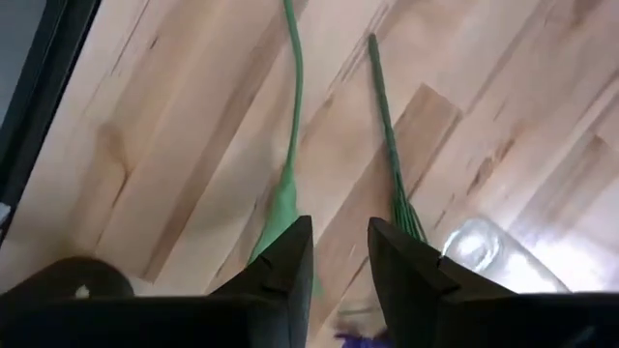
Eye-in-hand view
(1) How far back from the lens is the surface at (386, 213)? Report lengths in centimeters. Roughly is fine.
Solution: Depth: 23 cm.
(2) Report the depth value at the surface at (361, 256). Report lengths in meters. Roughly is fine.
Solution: About 0.24 m from the camera.
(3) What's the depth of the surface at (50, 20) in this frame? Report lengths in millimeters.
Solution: The surface at (50, 20) sits about 168 mm away.
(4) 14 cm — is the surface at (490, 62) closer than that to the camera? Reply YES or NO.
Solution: NO
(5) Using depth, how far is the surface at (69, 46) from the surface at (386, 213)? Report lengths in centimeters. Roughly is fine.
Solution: 22 cm
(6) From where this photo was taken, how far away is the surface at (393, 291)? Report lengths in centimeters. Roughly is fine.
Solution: Roughly 8 cm.
